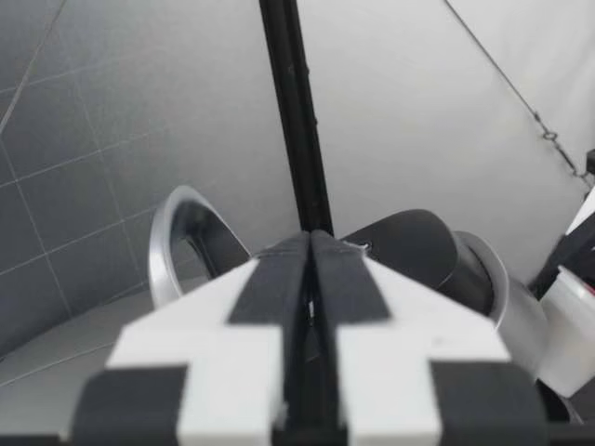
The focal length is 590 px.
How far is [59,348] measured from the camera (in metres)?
0.328

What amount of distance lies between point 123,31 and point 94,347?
0.620 ft

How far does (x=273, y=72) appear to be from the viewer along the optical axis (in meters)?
0.445

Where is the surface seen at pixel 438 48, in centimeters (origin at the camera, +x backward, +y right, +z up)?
(-54.2, 11.2, 15.6)

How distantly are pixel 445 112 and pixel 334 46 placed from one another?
5.91 inches

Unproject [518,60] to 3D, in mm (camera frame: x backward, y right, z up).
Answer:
(-619, 211, 166)

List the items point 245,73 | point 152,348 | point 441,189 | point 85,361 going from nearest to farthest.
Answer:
point 152,348 < point 85,361 < point 245,73 < point 441,189

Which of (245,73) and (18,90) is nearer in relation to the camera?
(18,90)

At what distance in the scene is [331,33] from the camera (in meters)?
0.464

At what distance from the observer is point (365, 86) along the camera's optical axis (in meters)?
0.495

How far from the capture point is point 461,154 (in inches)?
23.30

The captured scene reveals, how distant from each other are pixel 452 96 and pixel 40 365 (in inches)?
16.60

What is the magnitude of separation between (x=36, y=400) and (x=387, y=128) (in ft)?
1.141

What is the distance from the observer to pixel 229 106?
42.4cm

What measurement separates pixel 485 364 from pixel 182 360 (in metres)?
0.031

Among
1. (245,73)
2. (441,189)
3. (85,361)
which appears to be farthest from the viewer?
(441,189)

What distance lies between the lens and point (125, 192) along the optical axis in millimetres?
386

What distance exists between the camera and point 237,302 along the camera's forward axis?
0.077 metres

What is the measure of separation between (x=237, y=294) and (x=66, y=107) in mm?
312

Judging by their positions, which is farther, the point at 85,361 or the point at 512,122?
the point at 512,122

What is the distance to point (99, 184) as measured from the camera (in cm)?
37.4

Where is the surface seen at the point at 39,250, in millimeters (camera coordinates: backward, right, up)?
(-357, -167, -19)

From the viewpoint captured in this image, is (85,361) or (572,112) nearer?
(85,361)
